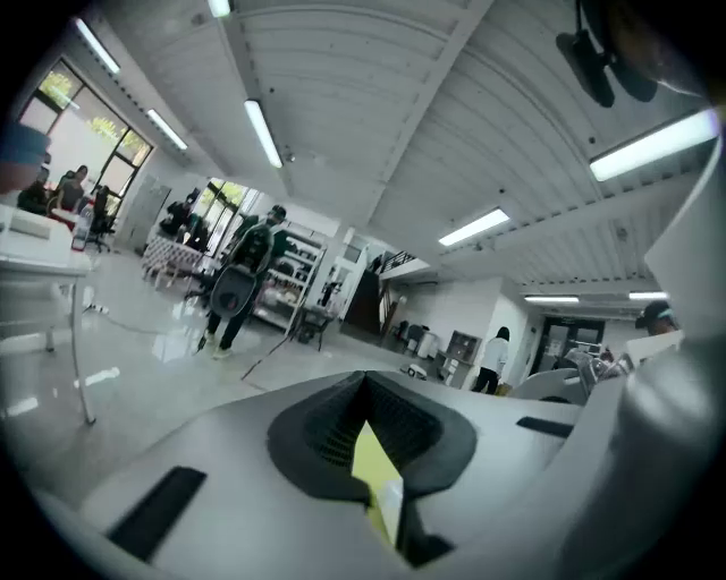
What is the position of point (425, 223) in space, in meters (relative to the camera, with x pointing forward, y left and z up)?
(2.967, -1.185, 1.225)

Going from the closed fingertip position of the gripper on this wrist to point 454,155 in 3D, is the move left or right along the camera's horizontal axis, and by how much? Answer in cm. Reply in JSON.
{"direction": "right", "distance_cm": 98.9}

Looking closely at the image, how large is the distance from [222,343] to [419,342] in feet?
14.962

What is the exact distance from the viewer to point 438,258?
3.951 metres

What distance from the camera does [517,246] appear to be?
2.215 meters

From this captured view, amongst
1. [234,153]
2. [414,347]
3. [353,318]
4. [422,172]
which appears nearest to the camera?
[422,172]

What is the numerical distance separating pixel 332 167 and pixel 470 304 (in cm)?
425.5

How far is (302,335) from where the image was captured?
2988 millimetres

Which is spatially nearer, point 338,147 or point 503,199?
point 503,199

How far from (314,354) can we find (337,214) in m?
2.939

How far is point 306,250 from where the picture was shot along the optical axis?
3254 millimetres

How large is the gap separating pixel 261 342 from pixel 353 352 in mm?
1971

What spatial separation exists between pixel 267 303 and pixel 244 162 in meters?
3.093

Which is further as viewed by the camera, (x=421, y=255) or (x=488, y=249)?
(x=421, y=255)

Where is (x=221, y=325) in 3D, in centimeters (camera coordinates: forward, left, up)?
(203.9, 200.9, -52.1)

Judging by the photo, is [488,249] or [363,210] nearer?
[488,249]

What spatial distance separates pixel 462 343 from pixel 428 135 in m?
4.071

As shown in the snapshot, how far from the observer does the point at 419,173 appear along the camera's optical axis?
6.321 ft

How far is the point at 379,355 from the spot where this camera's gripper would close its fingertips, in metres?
3.980

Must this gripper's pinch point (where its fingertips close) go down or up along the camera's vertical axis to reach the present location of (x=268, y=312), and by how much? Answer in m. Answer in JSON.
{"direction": "down", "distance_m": 0.414}

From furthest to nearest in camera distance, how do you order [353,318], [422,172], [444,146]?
[353,318] → [422,172] → [444,146]

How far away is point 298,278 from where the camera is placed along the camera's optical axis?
10.423 ft

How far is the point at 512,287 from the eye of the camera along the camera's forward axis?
3.334 meters

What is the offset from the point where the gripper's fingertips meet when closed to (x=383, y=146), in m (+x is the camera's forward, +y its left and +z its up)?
(1.605, -0.257, 1.783)

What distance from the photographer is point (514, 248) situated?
2313mm

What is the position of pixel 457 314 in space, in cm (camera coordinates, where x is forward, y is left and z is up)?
(419.1, -253.5, -66.2)

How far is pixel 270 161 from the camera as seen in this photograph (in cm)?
252.7
